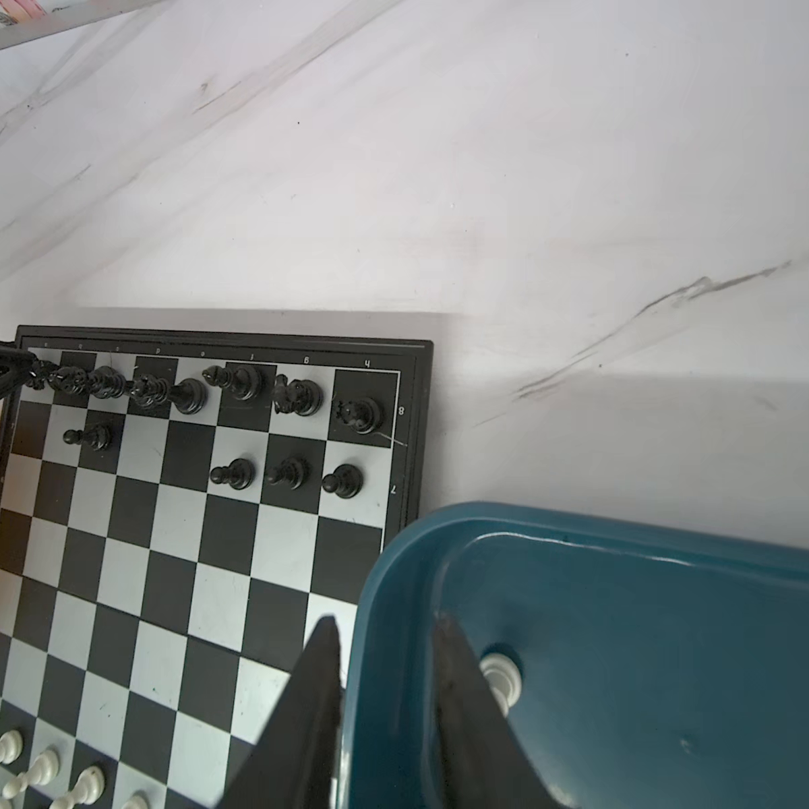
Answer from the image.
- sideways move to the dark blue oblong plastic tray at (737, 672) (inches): right: 5.5
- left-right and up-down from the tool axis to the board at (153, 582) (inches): left: 5.1 and down: 4.9
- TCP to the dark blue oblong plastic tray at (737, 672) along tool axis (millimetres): 47
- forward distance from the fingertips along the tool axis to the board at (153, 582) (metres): 0.124
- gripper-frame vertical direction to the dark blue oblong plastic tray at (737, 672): down
